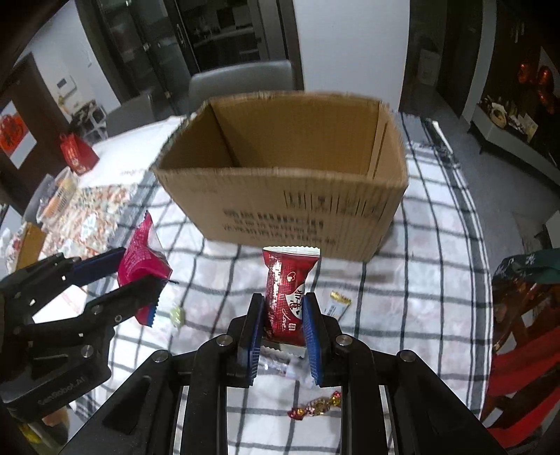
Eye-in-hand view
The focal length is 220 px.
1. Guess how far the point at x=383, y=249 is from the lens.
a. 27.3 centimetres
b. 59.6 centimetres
a. 27.3 centimetres
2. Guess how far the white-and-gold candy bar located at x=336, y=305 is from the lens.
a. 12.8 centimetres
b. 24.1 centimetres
b. 24.1 centimetres
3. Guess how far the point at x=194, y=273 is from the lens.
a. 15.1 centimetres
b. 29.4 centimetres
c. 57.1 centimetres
b. 29.4 centimetres
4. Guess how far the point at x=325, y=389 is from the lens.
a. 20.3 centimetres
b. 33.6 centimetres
a. 20.3 centimetres
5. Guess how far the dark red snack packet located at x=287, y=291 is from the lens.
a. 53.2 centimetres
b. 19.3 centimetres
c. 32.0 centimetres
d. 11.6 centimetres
d. 11.6 centimetres
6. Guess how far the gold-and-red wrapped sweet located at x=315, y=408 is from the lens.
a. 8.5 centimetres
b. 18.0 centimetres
b. 18.0 centimetres
